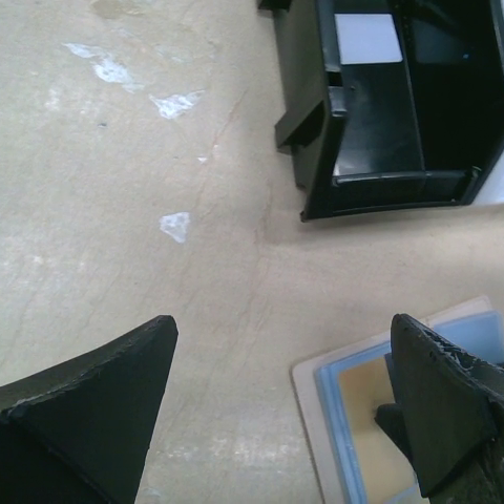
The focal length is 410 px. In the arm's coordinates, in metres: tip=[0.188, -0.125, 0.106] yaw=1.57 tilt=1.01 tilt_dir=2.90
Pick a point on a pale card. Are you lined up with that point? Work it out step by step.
Pale card: at (368, 40)
Where the gripper would land, going straight down: (230, 319)
Gap right in the picture ≈ 0.089 m
Gap up in the picture ≈ 0.191 m
Picture right, in the arm's axes = (cos(yaw), sin(yaw)) = (cos(1.57), sin(1.57)) = (0.001, 1.000)
Picture up, in the arm's axes = (-sin(yaw), cos(yaw)) = (-1.000, 0.001)
Move = gap right × picture right + gap up × picture up = 0.089 × (0.001, 1.000) + 0.191 × (-1.000, 0.001) = (-0.191, 0.089) m
New position = tip + move = (0.188, -0.125) + (-0.191, 0.089) = (-0.003, -0.036) m
Distance to move = √((-0.191)² + 0.089²) = 0.211 m
Lined up (within 0.02 m)? 0.211 ≥ 0.02, so no
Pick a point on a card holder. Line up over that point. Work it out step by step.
Card holder: at (381, 116)
Where the gripper would land, going straight down: (230, 319)
Gap right in the picture ≈ 0.100 m
Gap up in the picture ≈ 0.139 m
Picture right, in the arm's axes = (cos(yaw), sin(yaw)) = (cos(1.57), sin(1.57)) = (0.001, 1.000)
Picture up, in the arm's axes = (-sin(yaw), cos(yaw)) = (-1.000, 0.001)
Move = gap right × picture right + gap up × picture up = 0.100 × (0.001, 1.000) + 0.139 × (-1.000, 0.001) = (-0.139, 0.100) m
New position = tip + move = (0.188, -0.125) + (-0.139, 0.100) = (0.049, -0.025) m
Distance to move = √((-0.139)² + 0.100²) = 0.171 m
Already lined up (within 0.02 m)? 0.171 ≥ 0.02, so no
